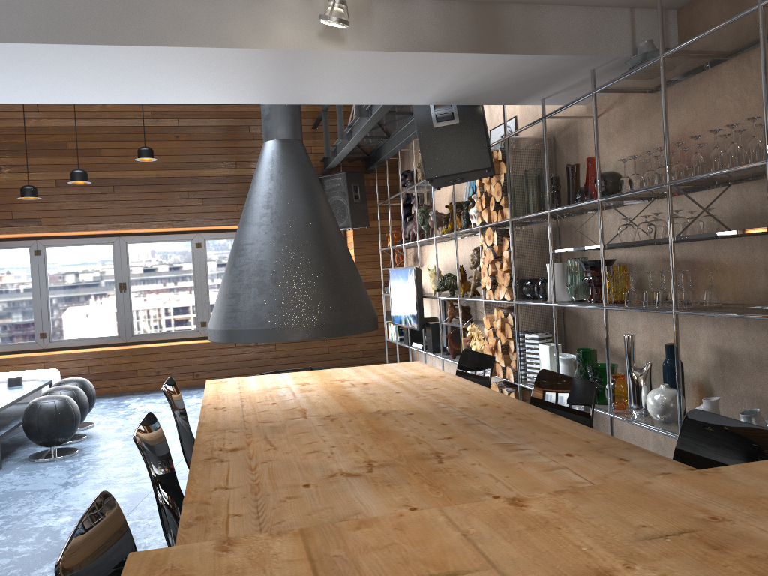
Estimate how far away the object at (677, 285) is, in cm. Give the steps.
Endpoints: (677, 270), (677, 300)
Real span ≈ 15.0 cm
Span in pixels = 300 - 270 = 30 px
Focal length ≈ 670 px
Distance = focal length · real span / span in pixels = 670 · 15.0 / 30 = 335.0 cm
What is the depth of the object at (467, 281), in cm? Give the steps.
Endpoints: (463, 266), (463, 296)
Real span ≈ 27.3 cm
Span in pixels = 296 - 266 = 30 px
Distance = focal length · real span / span in pixels = 670 · 27.3 / 30 = 609.7 cm
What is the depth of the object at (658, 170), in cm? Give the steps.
Endpoints: (657, 150), (660, 184)
Real span ≈ 17.5 cm
Span in pixels = √((660 - 657)² + (184 - 150)²) = 34 px
Distance = focal length · real span / span in pixels = 670 · 17.5 / 34 = 344.9 cm
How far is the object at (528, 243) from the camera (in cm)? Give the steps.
Endpoints: (504, 243), (548, 245)
Real span ≈ 31.2 cm
Span in pixels = √((548 - 504)² + (245 - 243)²) = 44 px
Distance = focal length · real span / span in pixels = 670 · 31.2 / 44 = 475.1 cm
